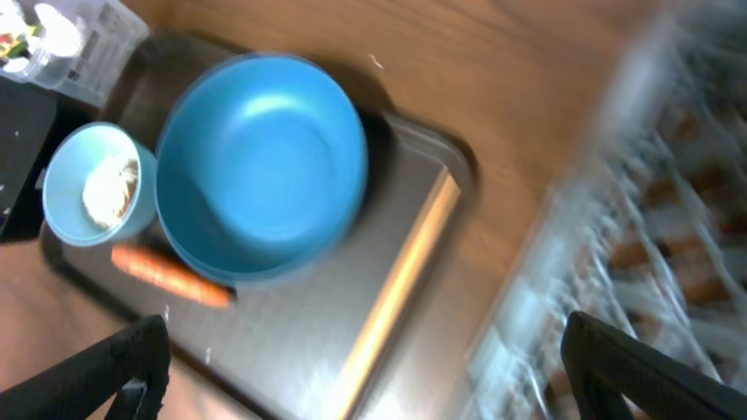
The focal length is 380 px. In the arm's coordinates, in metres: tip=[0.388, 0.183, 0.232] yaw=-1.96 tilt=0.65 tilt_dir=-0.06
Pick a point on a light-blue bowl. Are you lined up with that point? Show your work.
Light-blue bowl: at (99, 140)
Spot straight below the gripper: (436, 300)
Gap right in the picture ≈ -0.334 m
Gap up in the picture ≈ 0.153 m
Picture right, in the arm's axes = (cos(yaw), sin(yaw)) = (cos(-1.96), sin(-1.96)) = (-0.379, -0.925)
Picture up, in the arm's axes = (-sin(yaw), cos(yaw)) = (0.925, -0.379)
Move = gap right × picture right + gap up × picture up = -0.334 × (-0.379, -0.925) + 0.153 × (0.925, -0.379) = (0.268, 0.251) m
Goal = tip + move = (0.388, 0.183) + (0.268, 0.251) = (0.656, 0.434) m
Length of the move = √(0.268² + 0.251²) = 0.367 m
Lined up (within 0.02 m)? 0.367 ≥ 0.02, so no
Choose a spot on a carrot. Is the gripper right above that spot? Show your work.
Carrot: at (138, 261)
Spot straight below the gripper: (436, 300)
Gap right in the picture ≈ -0.285 m
Gap up in the picture ≈ 0.030 m
Picture right, in the arm's axes = (cos(yaw), sin(yaw)) = (cos(-1.96), sin(-1.96)) = (-0.379, -0.925)
Picture up, in the arm's axes = (-sin(yaw), cos(yaw)) = (0.925, -0.379)
Move = gap right × picture right + gap up × picture up = -0.285 × (-0.379, -0.925) + 0.030 × (0.925, -0.379) = (0.136, 0.252) m
Goal = tip + move = (0.388, 0.183) + (0.136, 0.252) = (0.524, 0.435) m
Length of the move = √(0.136² + 0.252²) = 0.286 m
Lined up (within 0.02 m)? 0.286 ≥ 0.02, so no
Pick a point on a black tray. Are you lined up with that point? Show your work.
Black tray: at (294, 343)
Spot straight below the gripper: (436, 300)
Gap right in the picture ≈ -0.129 m
Gap up in the picture ≈ -0.042 m
Picture right, in the arm's axes = (cos(yaw), sin(yaw)) = (cos(-1.96), sin(-1.96)) = (-0.379, -0.925)
Picture up, in the arm's axes = (-sin(yaw), cos(yaw)) = (0.925, -0.379)
Move = gap right × picture right + gap up × picture up = -0.129 × (-0.379, -0.925) + (-0.042) × (0.925, -0.379) = (0.010, 0.135) m
Goal = tip + move = (0.388, 0.183) + (0.010, 0.135) = (0.398, 0.318) m
Length of the move = √(0.010² + 0.135²) = 0.135 m
Lined up (within 0.02 m)? 0.135 ≥ 0.02, so no
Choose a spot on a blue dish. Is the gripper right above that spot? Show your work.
Blue dish: at (260, 174)
Spot straight below the gripper: (436, 300)
Gap right in the picture ≈ -0.168 m
Gap up in the picture ≈ 0.117 m
Picture right, in the arm's axes = (cos(yaw), sin(yaw)) = (cos(-1.96), sin(-1.96)) = (-0.379, -0.925)
Picture up, in the arm's axes = (-sin(yaw), cos(yaw)) = (0.925, -0.379)
Move = gap right × picture right + gap up × picture up = -0.168 × (-0.379, -0.925) + 0.117 × (0.925, -0.379) = (0.172, 0.111) m
Goal = tip + move = (0.388, 0.183) + (0.172, 0.111) = (0.560, 0.294) m
Length of the move = √(0.172² + 0.111²) = 0.205 m
Lined up (within 0.02 m)? 0.205 ≥ 0.02, so no
